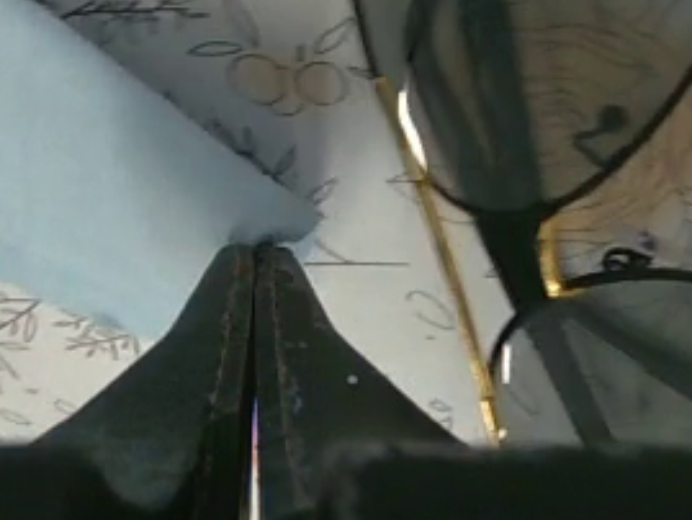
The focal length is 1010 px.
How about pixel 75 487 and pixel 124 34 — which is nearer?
pixel 75 487

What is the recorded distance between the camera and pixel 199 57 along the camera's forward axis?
0.16 metres

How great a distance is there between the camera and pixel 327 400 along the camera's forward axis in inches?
3.54

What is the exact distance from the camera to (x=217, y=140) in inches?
6.74

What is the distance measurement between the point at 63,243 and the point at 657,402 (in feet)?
0.37

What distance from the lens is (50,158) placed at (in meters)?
0.18

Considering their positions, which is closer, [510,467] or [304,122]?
[510,467]

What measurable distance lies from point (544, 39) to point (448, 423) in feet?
0.28

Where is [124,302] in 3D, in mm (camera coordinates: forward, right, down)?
(199, -44, 8)

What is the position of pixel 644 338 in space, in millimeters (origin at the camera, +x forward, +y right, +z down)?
(181, 51, 13)

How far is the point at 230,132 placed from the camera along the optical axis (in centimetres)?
17.0

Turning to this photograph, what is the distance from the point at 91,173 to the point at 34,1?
1.35 inches

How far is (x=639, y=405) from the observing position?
19.0cm

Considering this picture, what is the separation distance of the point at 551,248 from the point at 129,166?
0.07m

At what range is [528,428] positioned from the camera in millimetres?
201

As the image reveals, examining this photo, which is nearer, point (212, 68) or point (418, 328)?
point (212, 68)

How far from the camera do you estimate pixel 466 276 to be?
18.1 centimetres

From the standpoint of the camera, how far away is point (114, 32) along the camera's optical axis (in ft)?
0.53

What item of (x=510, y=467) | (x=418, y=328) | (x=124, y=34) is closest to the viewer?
(x=510, y=467)

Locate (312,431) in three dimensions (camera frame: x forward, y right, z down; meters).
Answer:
(0.082, -0.003, 0.013)

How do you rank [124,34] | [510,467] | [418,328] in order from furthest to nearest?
1. [418,328]
2. [124,34]
3. [510,467]

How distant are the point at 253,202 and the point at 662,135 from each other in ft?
0.22

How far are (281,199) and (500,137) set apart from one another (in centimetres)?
3.9
